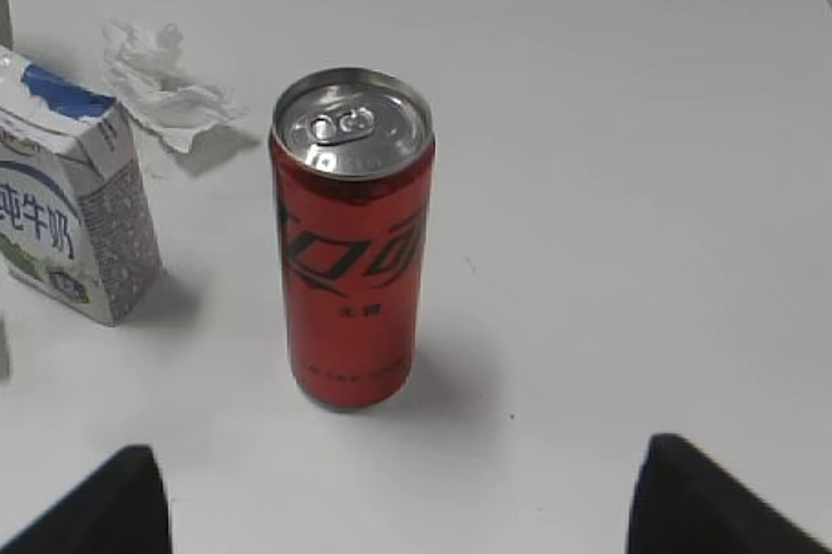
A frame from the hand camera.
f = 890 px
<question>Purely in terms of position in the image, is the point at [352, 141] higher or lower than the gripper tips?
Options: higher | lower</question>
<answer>higher</answer>
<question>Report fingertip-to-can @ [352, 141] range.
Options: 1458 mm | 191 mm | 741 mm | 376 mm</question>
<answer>191 mm</answer>
